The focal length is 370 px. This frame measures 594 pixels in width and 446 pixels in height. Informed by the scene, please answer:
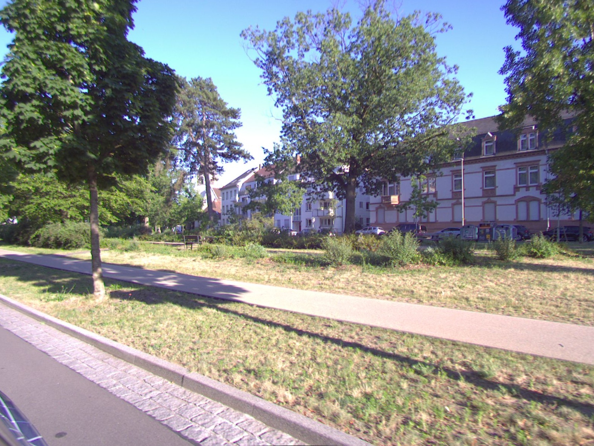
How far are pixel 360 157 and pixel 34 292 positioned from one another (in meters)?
28.7

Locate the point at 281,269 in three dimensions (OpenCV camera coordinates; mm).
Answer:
(-488, 1479, 12180)

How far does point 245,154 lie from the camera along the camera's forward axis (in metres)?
51.8

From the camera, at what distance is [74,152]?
6752 millimetres

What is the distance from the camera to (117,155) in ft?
29.1

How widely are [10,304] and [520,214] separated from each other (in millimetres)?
45606

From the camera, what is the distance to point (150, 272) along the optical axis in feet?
44.3

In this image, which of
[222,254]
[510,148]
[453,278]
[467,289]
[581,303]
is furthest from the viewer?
[510,148]

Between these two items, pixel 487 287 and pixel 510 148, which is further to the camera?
pixel 510 148

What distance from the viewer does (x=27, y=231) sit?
3284 centimetres

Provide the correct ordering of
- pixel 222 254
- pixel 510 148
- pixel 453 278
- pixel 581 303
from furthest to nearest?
pixel 510 148 > pixel 222 254 > pixel 453 278 > pixel 581 303

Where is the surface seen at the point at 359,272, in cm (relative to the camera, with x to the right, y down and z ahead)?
(182, 139, 1079)

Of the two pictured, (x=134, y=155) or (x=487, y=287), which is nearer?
(x=134, y=155)

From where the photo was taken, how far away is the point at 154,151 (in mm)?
7685

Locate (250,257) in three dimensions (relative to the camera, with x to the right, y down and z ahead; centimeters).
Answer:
(-176, 127, 1402)

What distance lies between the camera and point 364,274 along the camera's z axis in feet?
34.7

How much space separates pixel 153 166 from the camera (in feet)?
28.4

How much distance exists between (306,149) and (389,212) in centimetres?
2634

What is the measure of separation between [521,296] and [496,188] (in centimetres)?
4070

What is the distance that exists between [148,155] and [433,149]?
30.7 metres

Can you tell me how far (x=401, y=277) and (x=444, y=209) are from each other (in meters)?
41.0

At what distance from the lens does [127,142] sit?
7.37 meters

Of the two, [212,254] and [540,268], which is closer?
[540,268]
